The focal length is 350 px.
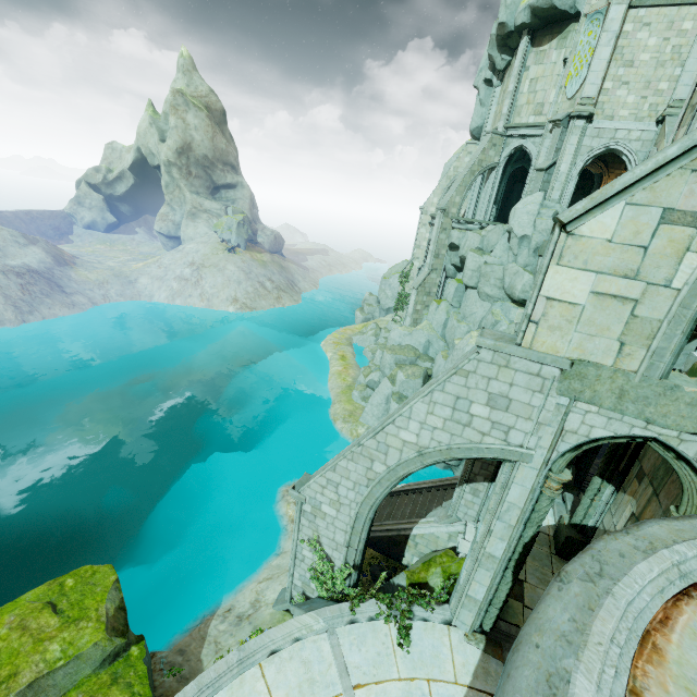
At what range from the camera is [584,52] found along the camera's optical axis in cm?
1938

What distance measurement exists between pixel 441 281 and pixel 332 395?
13.7m

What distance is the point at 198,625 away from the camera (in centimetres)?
1257

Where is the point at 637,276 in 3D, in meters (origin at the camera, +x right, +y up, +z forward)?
(4.56, 1.14, 5.50)

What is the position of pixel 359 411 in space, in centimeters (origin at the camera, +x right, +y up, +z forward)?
(88, -480, 2673)

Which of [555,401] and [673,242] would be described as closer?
[673,242]

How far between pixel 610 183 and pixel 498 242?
65.7ft

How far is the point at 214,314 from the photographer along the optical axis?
4519cm

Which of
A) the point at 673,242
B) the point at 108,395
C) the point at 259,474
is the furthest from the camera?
the point at 108,395

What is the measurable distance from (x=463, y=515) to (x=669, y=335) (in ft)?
31.0

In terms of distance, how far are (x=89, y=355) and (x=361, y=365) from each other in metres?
26.9

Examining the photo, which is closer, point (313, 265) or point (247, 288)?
point (247, 288)

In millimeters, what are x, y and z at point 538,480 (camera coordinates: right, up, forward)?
(3856, -2685, 7070)

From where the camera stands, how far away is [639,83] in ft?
61.1

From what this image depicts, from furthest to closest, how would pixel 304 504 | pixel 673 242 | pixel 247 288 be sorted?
pixel 247 288 > pixel 304 504 > pixel 673 242

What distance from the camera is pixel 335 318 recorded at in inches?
2251

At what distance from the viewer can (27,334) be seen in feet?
109

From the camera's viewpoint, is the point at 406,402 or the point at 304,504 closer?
the point at 406,402

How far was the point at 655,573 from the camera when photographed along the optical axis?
6.58 feet

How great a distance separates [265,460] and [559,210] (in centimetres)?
2350

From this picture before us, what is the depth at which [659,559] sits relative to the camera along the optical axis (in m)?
2.09

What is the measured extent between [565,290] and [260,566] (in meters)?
15.7

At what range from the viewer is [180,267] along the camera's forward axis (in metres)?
47.4
